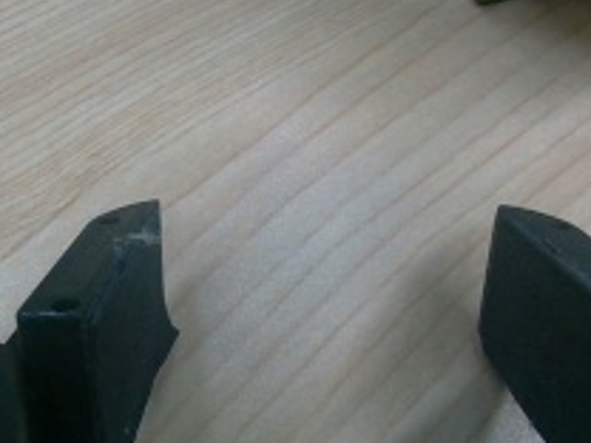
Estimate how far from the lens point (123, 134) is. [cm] Looks like 12.8 cm.
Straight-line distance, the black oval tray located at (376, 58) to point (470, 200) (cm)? This photo doesn't show any black oval tray.
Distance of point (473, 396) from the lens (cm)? I'd estimate 10.4 cm.
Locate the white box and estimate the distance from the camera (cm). I don't see a white box.
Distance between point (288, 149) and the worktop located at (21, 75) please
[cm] It's about 6.3 cm.
